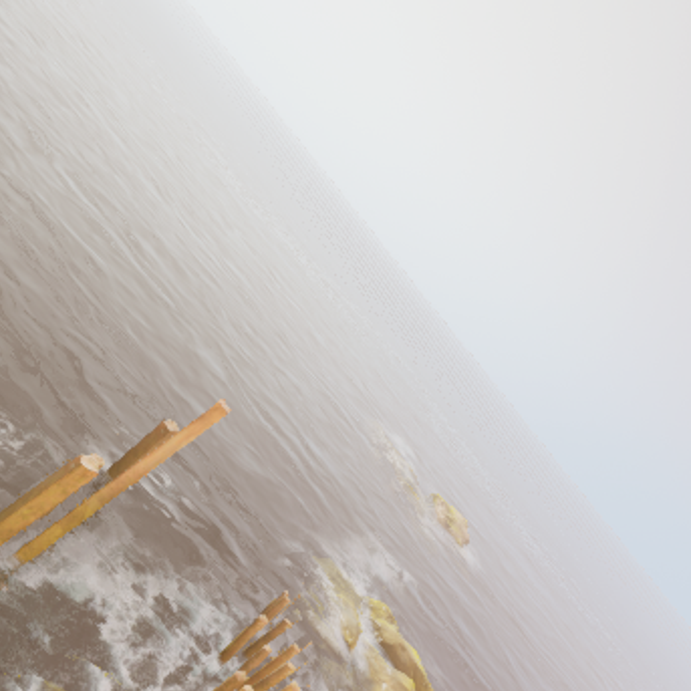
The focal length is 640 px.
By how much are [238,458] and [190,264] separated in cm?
1865

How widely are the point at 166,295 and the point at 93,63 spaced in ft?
127

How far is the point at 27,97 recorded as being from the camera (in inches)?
1578

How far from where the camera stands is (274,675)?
50.8ft

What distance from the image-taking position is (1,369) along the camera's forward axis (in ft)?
65.6

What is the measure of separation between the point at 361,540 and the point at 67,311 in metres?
17.5

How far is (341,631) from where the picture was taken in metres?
22.3

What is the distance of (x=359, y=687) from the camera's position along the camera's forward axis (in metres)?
21.2

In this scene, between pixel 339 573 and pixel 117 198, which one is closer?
pixel 339 573

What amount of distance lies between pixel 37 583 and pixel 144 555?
3.78 m

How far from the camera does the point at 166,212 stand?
47.7 m

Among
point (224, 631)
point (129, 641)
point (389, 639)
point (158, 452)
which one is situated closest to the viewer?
point (158, 452)

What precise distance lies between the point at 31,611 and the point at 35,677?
194cm

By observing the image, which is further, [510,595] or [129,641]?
[510,595]

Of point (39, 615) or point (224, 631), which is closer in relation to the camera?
point (39, 615)

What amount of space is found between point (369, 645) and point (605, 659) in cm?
6166

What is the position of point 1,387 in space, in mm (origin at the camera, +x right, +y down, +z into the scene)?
(-9132, 1192, 19412)

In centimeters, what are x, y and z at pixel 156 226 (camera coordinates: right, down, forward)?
(-1138, -737, 4316)

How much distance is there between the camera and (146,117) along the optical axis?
67035mm

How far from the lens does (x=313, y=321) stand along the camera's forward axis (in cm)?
6570

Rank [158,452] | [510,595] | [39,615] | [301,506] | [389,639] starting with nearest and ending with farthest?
[158,452] < [39,615] < [389,639] < [301,506] < [510,595]

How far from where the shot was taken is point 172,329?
3290 centimetres

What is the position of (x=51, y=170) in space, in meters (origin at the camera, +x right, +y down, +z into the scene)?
(-14.03, -8.56, 34.89)
